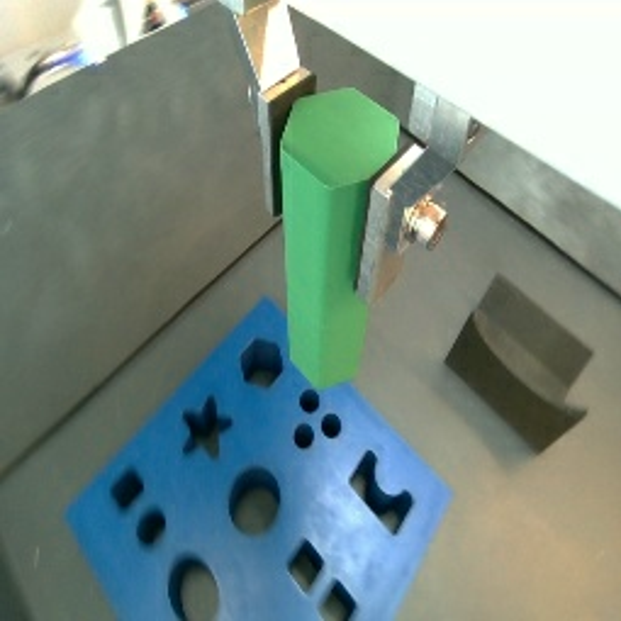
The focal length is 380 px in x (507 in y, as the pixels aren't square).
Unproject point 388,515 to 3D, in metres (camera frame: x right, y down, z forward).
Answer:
(0.071, 0.140, 0.347)

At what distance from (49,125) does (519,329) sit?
511 mm

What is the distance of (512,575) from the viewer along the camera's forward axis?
348 millimetres

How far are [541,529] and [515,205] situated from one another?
0.342 m

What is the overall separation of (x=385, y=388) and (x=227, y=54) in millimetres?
330

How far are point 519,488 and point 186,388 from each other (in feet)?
1.108

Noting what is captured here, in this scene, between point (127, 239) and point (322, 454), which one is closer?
point (322, 454)

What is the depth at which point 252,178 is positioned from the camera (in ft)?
1.572

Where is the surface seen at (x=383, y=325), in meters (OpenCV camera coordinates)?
(0.087, 0.013, 0.458)

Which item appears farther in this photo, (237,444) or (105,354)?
(105,354)

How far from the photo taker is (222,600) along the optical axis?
0.278m

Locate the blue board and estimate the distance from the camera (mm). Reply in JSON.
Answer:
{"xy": [147, 473], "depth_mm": 314}

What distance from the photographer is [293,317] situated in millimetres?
176

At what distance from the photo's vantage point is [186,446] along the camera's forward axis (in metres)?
0.333

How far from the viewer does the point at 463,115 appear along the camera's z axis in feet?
0.296

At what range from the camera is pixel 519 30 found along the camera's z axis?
6.3cm

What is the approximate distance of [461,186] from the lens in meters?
0.582
